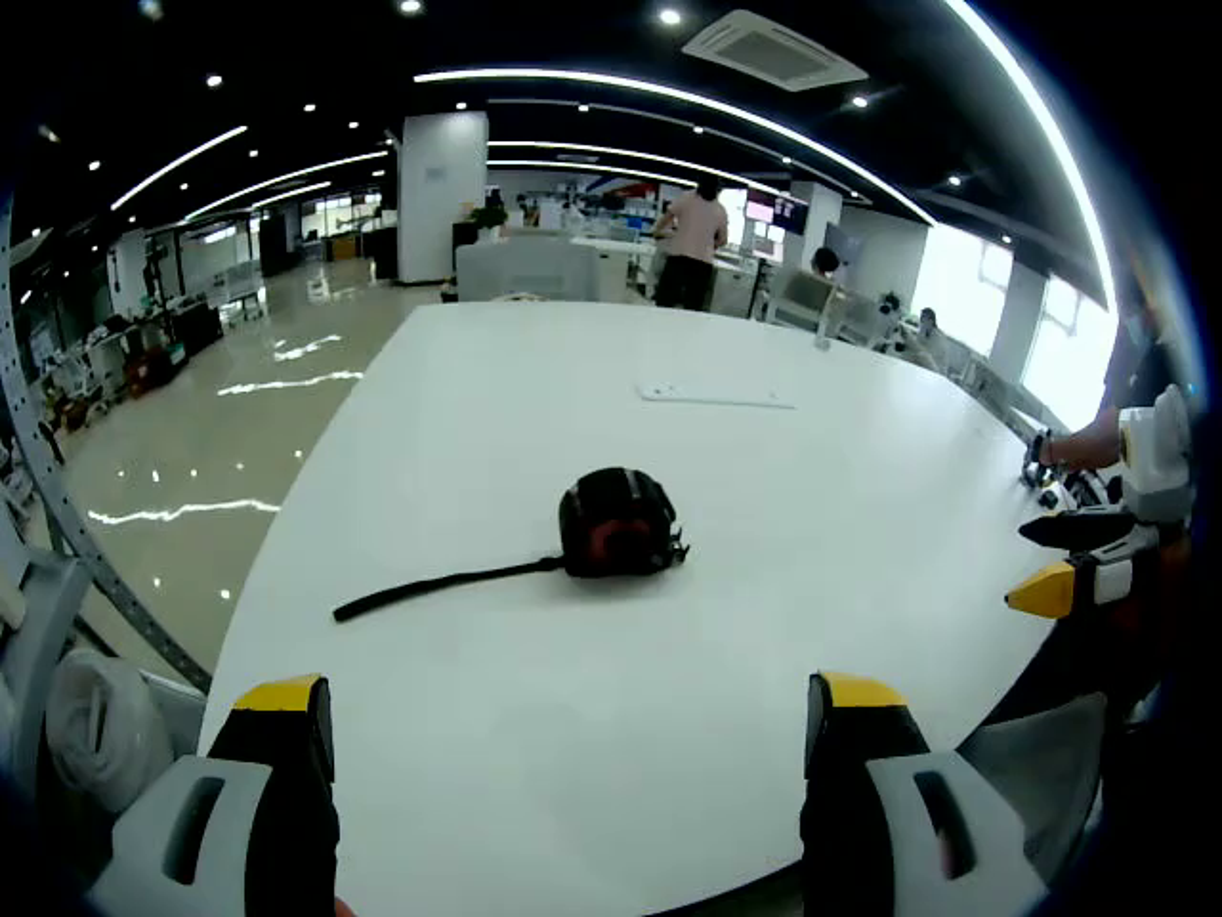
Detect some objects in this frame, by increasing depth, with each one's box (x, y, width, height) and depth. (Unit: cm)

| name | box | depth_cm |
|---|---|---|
| black tape measure | [334, 468, 355, 155] | 28.3 |
| gray office chair | [456, 237, 142, 65] | 107.9 |
| gray office chair | [764, 267, 68, 65] | 267.7 |
| white pillar | [397, 111, 92, 172] | 391.5 |
| white pillar | [783, 181, 59, 86] | 433.4 |

